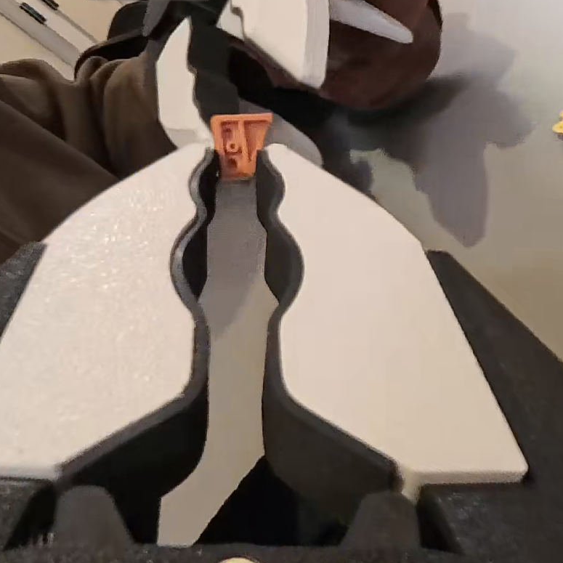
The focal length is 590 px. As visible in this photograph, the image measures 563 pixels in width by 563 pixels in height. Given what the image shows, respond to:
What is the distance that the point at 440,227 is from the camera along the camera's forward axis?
212 mm

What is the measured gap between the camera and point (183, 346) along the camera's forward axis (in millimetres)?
80

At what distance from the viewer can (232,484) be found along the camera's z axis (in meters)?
0.227

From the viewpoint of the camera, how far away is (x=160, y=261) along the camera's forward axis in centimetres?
9.2

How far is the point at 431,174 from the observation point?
22.9 cm

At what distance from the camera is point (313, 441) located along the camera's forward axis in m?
0.074

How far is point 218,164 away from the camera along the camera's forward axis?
126 mm

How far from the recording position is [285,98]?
0.884 feet
